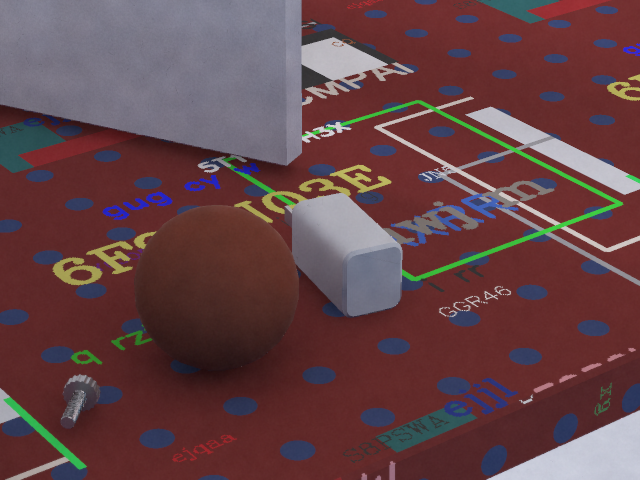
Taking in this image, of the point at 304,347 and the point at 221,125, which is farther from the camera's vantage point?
the point at 221,125

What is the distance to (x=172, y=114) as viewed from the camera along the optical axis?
802 millimetres

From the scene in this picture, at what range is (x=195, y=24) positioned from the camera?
77.7cm

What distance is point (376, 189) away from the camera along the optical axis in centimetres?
78.0

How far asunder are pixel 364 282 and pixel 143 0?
0.588 feet

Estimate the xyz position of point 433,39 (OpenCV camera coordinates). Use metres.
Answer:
(0.056, -0.099, 0.928)

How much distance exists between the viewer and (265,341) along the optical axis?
633mm

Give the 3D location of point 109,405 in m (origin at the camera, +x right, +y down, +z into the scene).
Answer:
(-0.071, 0.056, 0.633)

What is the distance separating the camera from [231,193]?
30.56 inches

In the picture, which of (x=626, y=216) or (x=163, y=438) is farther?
(x=626, y=216)

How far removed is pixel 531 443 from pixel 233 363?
106 millimetres

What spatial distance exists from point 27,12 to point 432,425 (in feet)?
0.979

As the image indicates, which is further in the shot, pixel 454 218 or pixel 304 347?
pixel 454 218

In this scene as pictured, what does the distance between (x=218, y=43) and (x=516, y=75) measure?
6.90 inches

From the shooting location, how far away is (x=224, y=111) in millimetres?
789

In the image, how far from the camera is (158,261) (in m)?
0.628

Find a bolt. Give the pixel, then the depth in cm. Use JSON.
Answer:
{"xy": [78, 398], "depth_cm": 62.2}

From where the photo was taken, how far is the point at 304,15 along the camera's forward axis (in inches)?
37.71
